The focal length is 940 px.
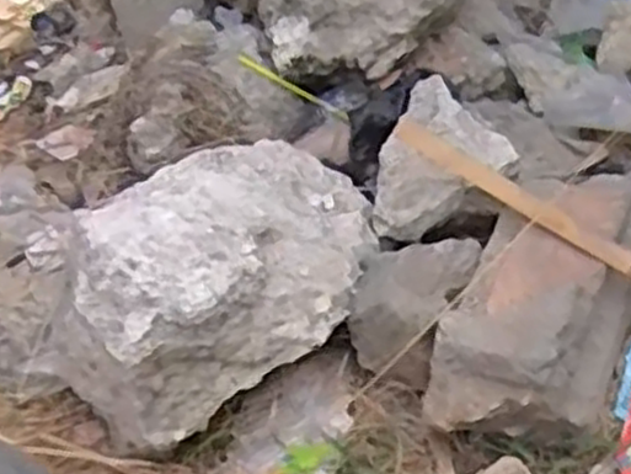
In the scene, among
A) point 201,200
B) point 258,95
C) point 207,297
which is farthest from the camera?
point 258,95

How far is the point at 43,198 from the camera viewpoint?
1222 mm

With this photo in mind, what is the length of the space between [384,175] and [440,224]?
3.32 inches

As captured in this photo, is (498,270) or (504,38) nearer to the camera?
(498,270)

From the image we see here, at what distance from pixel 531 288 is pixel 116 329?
0.385 meters

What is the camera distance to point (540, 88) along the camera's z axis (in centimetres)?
122.4

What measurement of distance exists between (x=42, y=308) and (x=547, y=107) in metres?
0.657

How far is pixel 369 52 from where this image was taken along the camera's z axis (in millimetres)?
1185

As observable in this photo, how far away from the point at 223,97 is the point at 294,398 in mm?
390

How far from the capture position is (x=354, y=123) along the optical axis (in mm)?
1135

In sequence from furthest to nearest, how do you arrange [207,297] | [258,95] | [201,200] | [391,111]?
1. [258,95]
2. [391,111]
3. [201,200]
4. [207,297]

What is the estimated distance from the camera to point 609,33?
125.8 cm

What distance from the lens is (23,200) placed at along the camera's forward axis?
1.223m

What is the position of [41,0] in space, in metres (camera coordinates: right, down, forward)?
(-0.442, -0.382, 1.544)

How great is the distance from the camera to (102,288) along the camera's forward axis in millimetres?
846

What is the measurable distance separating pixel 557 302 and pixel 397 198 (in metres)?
0.248

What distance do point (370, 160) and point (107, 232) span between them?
347mm

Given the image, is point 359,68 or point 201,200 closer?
point 201,200

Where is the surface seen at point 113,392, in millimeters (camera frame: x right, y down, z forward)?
(-185, 143, 879)

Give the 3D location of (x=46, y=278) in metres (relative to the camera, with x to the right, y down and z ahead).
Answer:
(-0.305, 0.047, 1.089)

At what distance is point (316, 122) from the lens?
1.213 metres

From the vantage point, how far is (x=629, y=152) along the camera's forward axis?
1.094 metres

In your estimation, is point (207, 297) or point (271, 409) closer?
point (207, 297)
